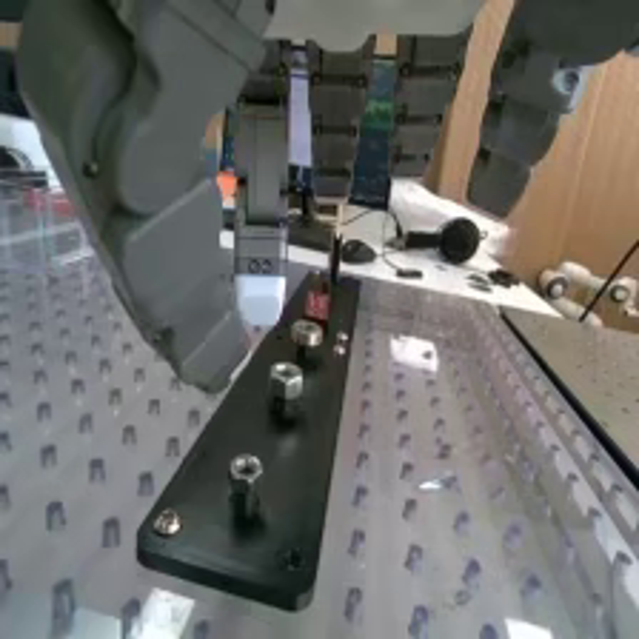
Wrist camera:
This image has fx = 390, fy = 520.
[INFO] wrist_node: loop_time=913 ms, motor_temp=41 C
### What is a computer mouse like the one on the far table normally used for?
Moving a computer's pointer and clicking

### The point at column 246, row 474 is how far from the point at column 306, row 335? Round it.
About 13 centimetres.

### How far away from the viewer does the point at column 306, row 335 sit? Round it.
About 29 centimetres.

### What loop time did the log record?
The log recorded a loop time of 913 ms.

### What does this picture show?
Grey robotic fingers reach down beside a black plate fitted with metal nuts and bolts, which rests on a clear surface full of small holes, with a cluttered white table behind.

### Is it the case that the point at column 246, row 474 lies farther from the camera than the surface at column 443, row 329?
No.

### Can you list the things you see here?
There are grey robot fingers, a black plate with metal nuts and bolts, a clear perforated surface, a black computer mouse, some cables and a wooden wall.

### Judge whether the point at column 286, row 380 lies more than 10 centimetres away from the camera.
Yes.

